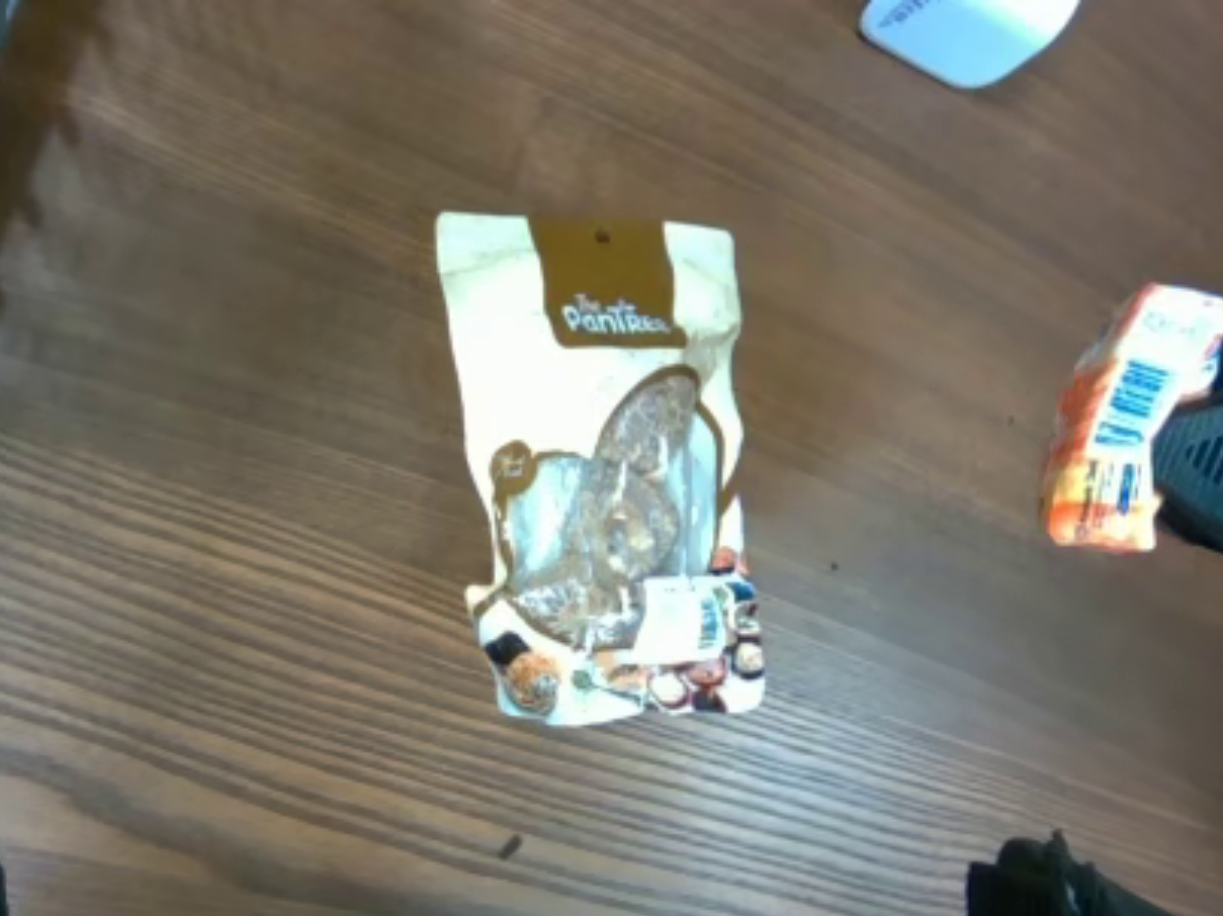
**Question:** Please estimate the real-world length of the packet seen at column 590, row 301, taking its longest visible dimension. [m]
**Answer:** 0.220

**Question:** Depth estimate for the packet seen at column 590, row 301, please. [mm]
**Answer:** 429

